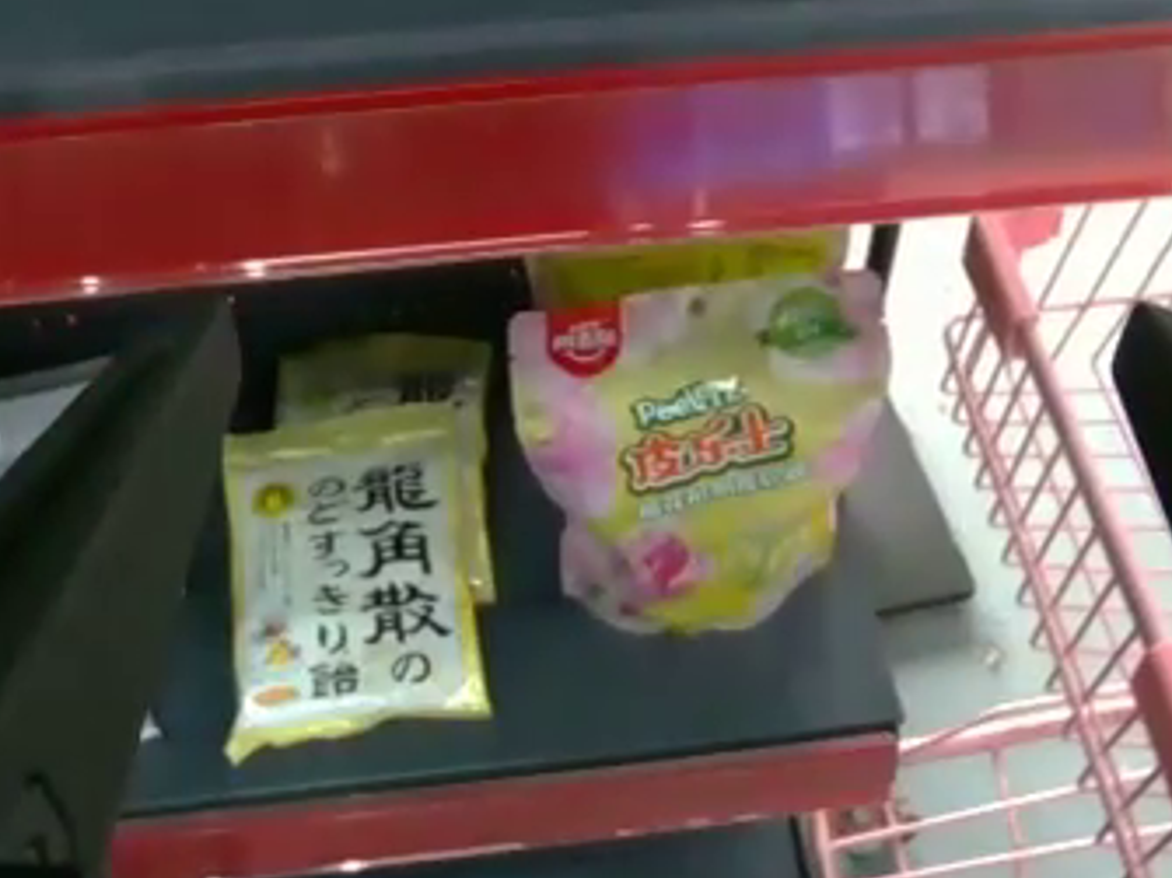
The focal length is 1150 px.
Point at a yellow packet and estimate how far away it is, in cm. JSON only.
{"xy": [344, 487], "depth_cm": 64.4}
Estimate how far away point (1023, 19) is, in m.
0.26
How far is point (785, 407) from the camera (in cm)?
53.0
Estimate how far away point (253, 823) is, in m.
0.56
